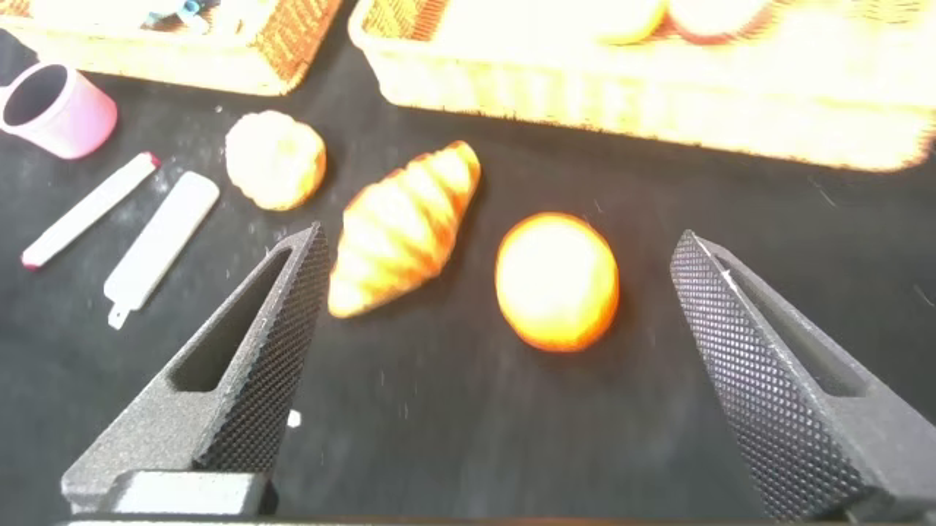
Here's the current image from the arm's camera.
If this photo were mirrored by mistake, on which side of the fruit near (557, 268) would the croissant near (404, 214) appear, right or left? right
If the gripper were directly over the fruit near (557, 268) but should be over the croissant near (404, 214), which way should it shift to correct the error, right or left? left
